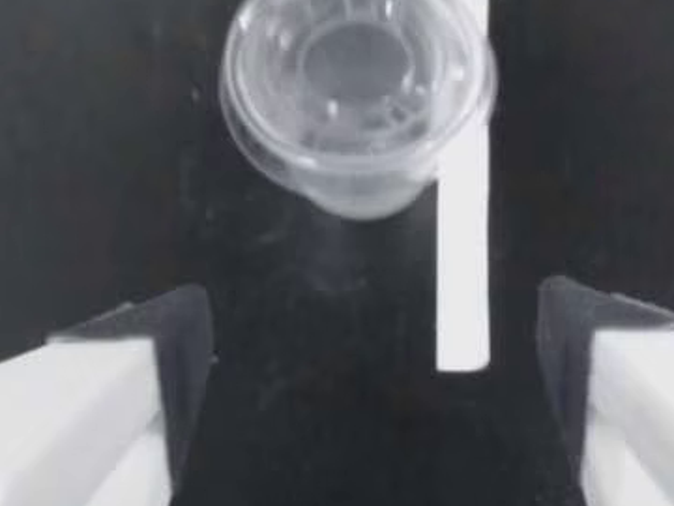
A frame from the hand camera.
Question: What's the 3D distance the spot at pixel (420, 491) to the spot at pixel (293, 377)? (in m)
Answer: Roughly 0.029 m in a straight line.

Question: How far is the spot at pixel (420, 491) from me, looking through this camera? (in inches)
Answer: That's 7.7 in.

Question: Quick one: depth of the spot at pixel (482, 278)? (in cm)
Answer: That's 21.0 cm.

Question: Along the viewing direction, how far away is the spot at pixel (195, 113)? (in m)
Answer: That's 0.228 m.

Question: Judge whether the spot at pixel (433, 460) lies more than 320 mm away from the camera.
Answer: no

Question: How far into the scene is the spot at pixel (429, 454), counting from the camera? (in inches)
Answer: Roughly 7.8 in.

